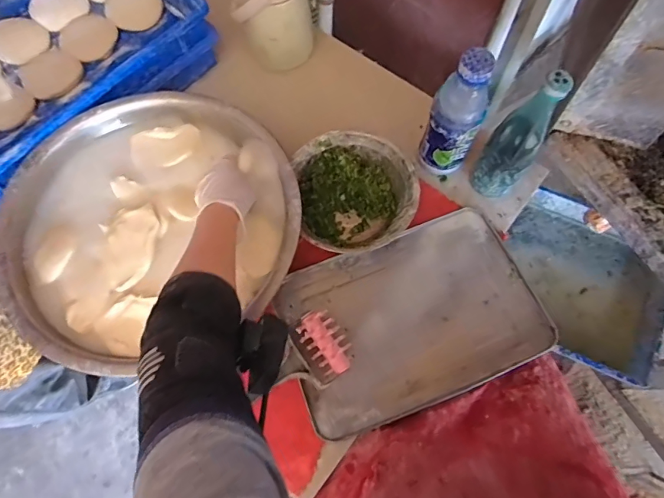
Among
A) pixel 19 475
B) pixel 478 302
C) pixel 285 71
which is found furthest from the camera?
pixel 19 475

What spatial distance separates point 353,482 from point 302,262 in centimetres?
29.7

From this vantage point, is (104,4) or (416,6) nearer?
(104,4)

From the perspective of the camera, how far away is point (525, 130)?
21.49 inches

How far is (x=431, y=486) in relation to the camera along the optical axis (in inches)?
19.59

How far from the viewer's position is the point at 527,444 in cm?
54.7

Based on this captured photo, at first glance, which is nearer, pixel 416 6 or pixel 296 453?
pixel 296 453

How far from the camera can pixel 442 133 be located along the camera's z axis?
59.2 centimetres

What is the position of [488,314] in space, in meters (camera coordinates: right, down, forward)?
(0.217, 0.091, 0.607)

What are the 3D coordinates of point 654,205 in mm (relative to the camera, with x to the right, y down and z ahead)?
(422, -57, 572)

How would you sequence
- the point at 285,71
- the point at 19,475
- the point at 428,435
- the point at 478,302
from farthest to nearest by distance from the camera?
1. the point at 19,475
2. the point at 285,71
3. the point at 478,302
4. the point at 428,435

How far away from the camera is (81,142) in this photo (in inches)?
23.62

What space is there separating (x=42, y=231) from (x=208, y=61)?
0.38 meters

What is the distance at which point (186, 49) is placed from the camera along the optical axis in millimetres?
698

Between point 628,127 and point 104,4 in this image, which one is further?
point 104,4

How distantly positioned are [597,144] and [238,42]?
0.59m

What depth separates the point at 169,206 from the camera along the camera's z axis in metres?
0.60

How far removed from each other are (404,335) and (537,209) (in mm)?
526

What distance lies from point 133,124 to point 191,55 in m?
0.18

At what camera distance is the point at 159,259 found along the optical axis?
1.835 feet

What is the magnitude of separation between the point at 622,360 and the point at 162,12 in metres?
1.07

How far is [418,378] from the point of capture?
0.58 m

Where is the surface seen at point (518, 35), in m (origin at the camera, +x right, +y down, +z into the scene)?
(0.441, -0.506, 1.035)
